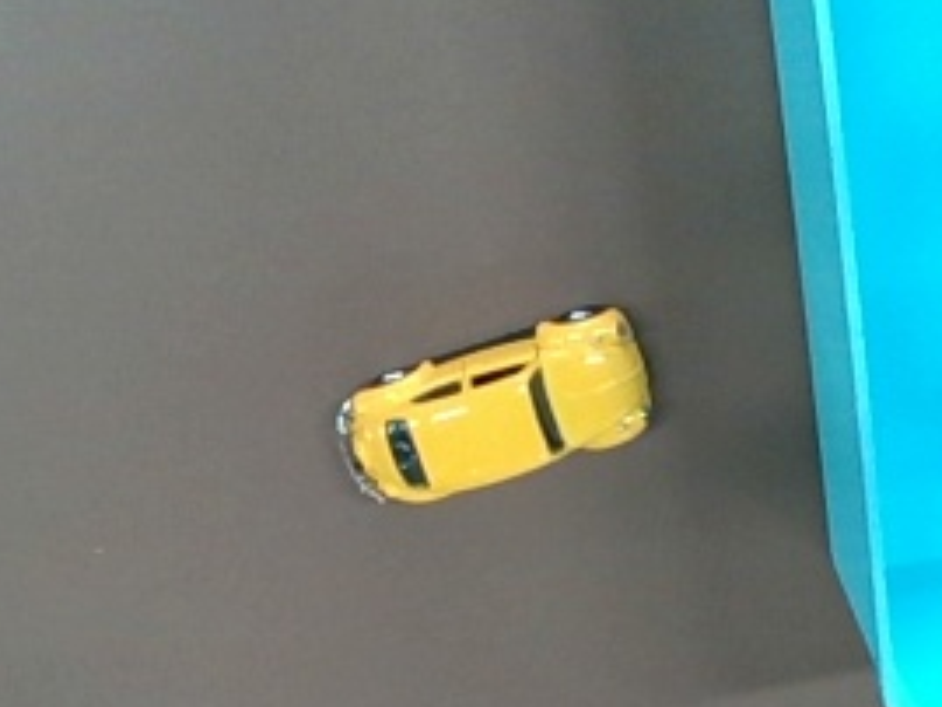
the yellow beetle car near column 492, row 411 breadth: 4.7 centimetres
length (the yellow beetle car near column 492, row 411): 11.0 centimetres
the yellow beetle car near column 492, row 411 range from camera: 45.4 centimetres
